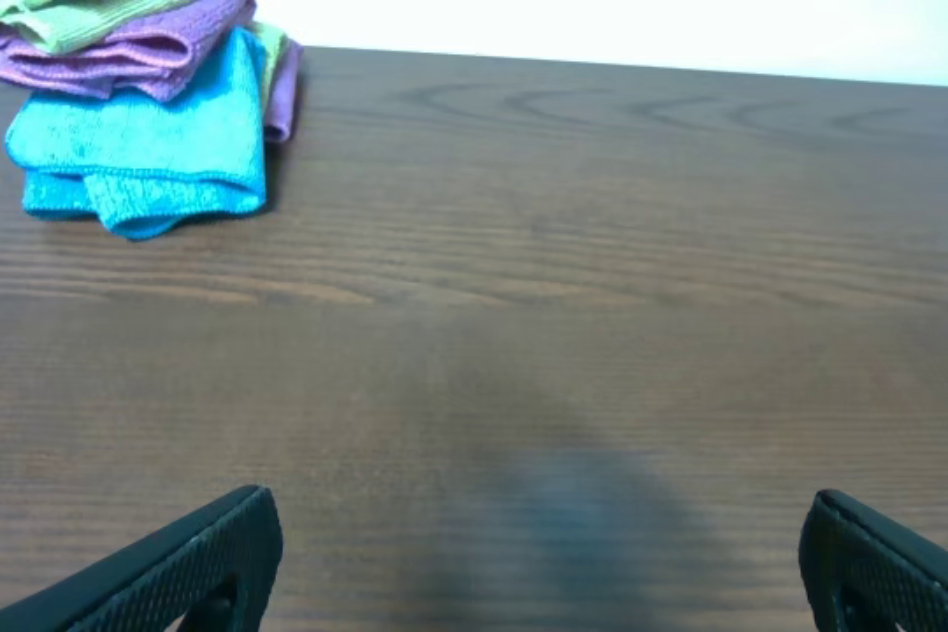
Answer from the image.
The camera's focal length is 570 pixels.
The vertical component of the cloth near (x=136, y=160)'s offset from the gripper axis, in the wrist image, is 1.1 centimeters up.
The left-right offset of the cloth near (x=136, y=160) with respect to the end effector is 22.8 centimeters left.
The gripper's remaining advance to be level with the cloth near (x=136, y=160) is 25.7 centimeters.
